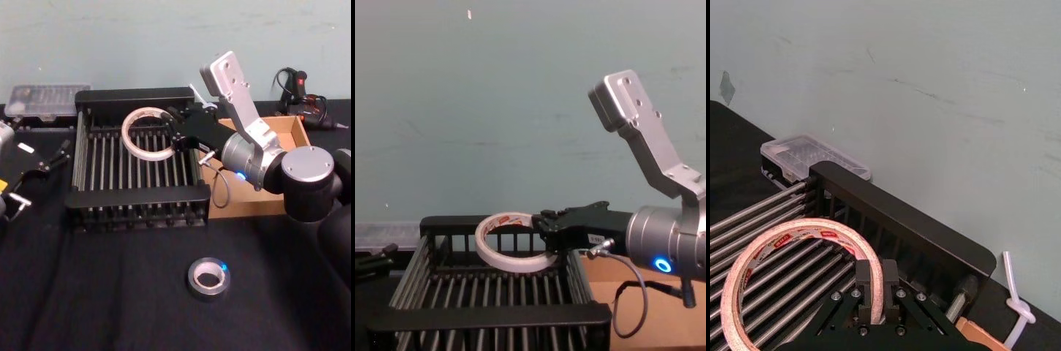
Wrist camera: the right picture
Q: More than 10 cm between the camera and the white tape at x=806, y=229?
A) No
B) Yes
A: B
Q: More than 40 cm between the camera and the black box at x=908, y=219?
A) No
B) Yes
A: A
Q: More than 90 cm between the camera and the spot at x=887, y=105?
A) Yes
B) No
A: B
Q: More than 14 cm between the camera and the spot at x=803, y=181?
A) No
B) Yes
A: B
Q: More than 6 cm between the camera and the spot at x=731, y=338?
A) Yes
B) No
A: A
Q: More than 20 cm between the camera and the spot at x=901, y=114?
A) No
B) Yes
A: B
